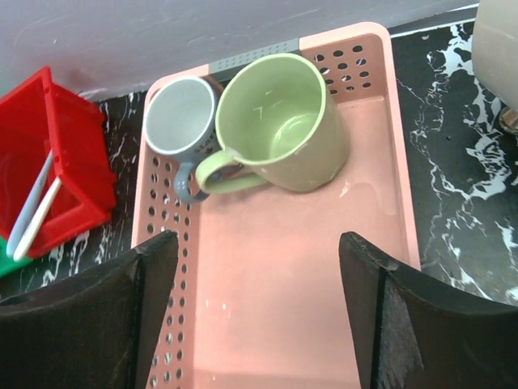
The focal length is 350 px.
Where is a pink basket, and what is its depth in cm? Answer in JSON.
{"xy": [256, 332], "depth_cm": 30.7}
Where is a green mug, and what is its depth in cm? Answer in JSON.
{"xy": [280, 126], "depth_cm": 33.6}
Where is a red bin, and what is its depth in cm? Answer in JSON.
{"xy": [37, 121], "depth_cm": 43.8}
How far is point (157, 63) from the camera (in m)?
0.402
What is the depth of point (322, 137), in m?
0.246
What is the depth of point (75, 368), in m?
0.071
